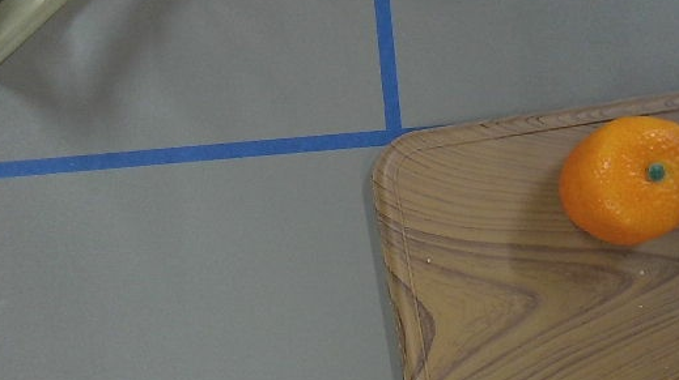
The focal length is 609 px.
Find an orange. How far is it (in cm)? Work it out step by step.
Pixel: (633, 179)
Opposite edges: (604, 124), (660, 236)
Size in the image = sqrt((660 - 604)^2 + (236 - 124)^2) = 125 px
Real size: about 6.8 cm
Distance = focal length * real size / size in the image = 609 * 6.8 / 125 = 33.1 cm
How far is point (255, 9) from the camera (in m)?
0.391
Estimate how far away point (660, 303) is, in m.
0.371
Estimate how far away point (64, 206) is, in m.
0.382
